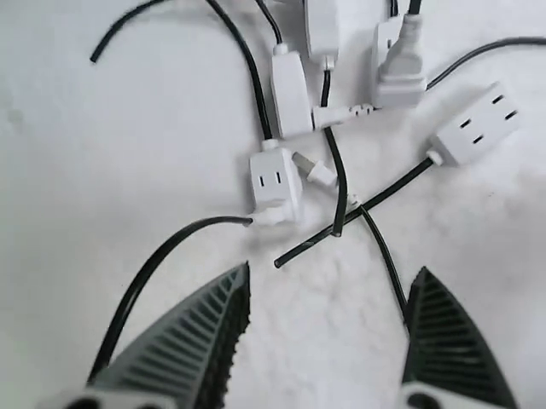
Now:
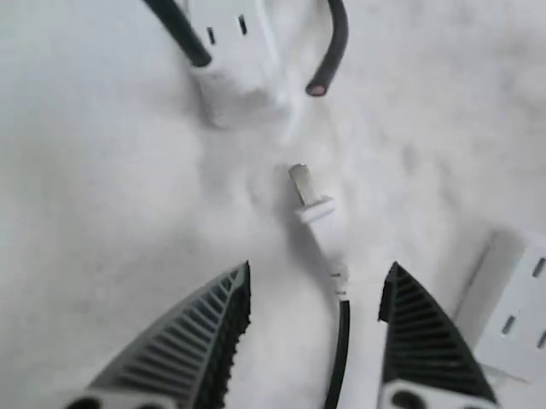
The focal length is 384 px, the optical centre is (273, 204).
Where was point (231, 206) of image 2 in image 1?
[268, 269]
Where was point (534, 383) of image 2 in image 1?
hidden
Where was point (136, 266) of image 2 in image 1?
hidden
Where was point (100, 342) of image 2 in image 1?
hidden
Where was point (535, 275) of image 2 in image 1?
hidden
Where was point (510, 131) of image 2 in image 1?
[429, 240]
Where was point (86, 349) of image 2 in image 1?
hidden
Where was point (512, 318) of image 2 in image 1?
hidden
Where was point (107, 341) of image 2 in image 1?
hidden
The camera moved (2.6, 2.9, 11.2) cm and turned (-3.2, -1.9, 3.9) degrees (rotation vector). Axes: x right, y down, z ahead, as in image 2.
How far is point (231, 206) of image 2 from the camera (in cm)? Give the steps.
Same point in image 1: (268, 269)
Lens distortion: small
Corrected for the turn = (268, 269) rotated by (3.2, 1.9, -3.9) degrees = (284, 247)
Parallax in x = 284 - 231 = 53 px
Pixels from centre = 284 - 273 = 11 px
Depth = (focal length * move right - pixels from centre * move ahead) / parallax = (384 * 2.6 - 11 * 11.2) / 53 = (998.4 - 123.2) / 53 = 875.2 / 53 = 16.5 cm
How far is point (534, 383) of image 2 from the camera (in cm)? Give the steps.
Same point in image 1: hidden, so can't triangulate
Depth: about 14.9 cm
